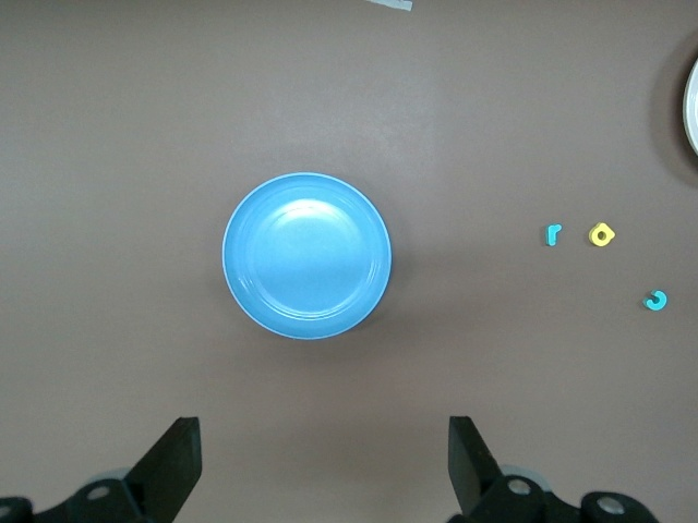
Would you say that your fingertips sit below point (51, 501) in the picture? no
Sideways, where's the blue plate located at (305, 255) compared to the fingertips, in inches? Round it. left by 2 in
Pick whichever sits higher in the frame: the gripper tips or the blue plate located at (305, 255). the blue plate located at (305, 255)
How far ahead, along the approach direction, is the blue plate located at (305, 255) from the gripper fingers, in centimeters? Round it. approx. 36 cm
